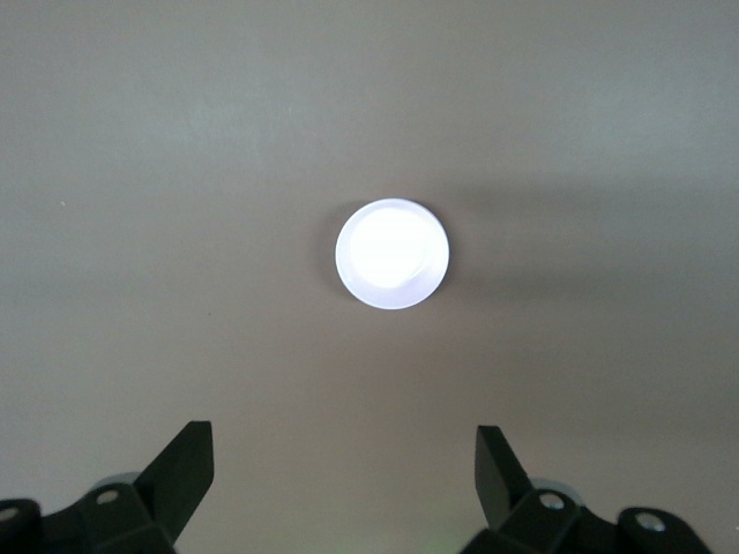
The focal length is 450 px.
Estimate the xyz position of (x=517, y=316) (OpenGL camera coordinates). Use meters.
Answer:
(0.172, -0.041, -0.532)

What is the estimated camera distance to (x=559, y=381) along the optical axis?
1.811 feet

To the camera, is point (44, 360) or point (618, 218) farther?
point (44, 360)

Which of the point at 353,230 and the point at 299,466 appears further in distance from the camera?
the point at 299,466

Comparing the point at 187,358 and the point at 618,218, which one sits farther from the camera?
the point at 187,358

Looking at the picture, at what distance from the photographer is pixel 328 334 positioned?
0.543 meters

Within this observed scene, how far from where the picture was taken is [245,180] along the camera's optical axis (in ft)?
1.635

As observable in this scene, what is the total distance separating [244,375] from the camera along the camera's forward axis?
0.559m

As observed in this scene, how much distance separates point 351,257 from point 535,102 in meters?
0.259

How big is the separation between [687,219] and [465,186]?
0.254m

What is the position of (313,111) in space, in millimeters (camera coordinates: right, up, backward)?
(-64, 183, -478)

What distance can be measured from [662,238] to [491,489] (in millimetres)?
488

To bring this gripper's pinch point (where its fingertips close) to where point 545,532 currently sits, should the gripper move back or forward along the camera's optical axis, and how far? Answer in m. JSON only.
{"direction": "back", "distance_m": 0.069}

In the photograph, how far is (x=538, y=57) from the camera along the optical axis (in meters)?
0.460

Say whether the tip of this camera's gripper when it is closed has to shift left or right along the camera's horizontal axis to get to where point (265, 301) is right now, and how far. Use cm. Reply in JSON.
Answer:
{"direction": "left", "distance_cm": 11.9}

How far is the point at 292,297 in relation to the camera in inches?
20.95

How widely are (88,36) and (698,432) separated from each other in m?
0.847

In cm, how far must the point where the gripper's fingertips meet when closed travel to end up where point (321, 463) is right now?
46.4

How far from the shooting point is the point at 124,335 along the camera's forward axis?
54.9 centimetres

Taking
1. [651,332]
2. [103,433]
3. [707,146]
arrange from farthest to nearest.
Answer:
[103,433]
[651,332]
[707,146]

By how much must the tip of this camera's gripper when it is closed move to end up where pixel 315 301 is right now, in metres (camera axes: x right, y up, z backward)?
(-0.058, 0.039, -0.369)

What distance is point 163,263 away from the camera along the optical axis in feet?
1.721

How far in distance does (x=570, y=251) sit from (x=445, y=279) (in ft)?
0.482

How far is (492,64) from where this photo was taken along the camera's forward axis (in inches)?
18.20

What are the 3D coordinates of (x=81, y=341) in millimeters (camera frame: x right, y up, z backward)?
(-363, -74, -552)

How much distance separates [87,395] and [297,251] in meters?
0.339

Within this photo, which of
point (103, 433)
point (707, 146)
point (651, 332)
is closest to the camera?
point (707, 146)
